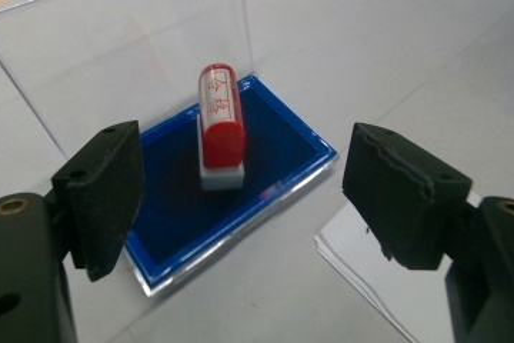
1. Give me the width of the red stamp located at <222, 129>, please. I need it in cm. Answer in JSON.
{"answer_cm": 1.9}
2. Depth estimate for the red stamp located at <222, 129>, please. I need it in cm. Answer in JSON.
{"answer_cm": 13.5}
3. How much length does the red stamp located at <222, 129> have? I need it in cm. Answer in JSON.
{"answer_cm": 6.6}
